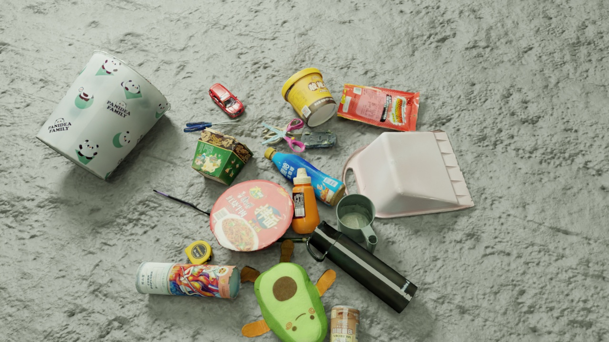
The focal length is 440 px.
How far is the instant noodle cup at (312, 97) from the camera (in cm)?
113.8
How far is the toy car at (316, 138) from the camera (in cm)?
112.1
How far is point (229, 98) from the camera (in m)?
1.177
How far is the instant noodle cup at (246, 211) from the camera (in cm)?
100.1
